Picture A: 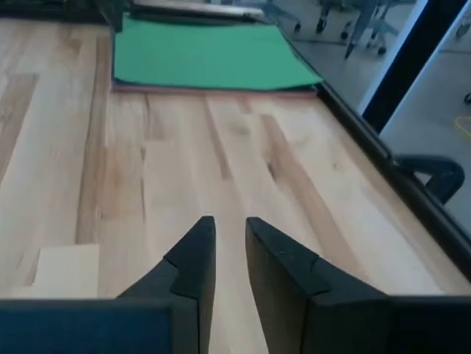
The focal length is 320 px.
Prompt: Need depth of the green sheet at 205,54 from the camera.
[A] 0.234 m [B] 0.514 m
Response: B

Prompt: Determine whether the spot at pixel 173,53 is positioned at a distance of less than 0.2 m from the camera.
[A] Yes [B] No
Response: B

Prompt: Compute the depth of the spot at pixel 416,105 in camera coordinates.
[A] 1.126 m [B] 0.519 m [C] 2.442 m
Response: C

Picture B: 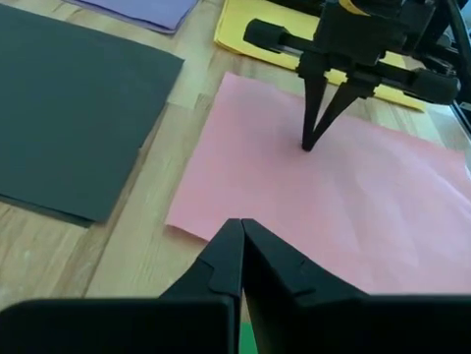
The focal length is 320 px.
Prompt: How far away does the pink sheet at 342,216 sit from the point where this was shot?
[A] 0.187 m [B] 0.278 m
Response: B

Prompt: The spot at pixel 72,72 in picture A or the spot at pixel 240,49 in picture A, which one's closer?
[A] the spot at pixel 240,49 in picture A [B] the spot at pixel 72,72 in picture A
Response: B

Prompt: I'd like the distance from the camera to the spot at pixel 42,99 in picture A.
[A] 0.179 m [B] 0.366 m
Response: B

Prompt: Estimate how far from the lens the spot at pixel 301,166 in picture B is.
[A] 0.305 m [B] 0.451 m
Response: A

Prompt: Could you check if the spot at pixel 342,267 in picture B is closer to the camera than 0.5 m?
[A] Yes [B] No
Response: A

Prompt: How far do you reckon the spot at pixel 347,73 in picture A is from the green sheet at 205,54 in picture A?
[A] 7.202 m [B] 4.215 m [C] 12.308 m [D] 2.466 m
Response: D

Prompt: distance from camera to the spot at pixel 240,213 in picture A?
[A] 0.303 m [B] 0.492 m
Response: A

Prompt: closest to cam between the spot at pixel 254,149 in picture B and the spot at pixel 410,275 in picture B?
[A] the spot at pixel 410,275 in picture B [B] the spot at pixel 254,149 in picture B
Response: A

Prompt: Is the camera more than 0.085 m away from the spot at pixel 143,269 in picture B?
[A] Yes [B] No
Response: A

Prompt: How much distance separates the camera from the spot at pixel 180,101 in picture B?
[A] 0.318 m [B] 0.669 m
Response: A

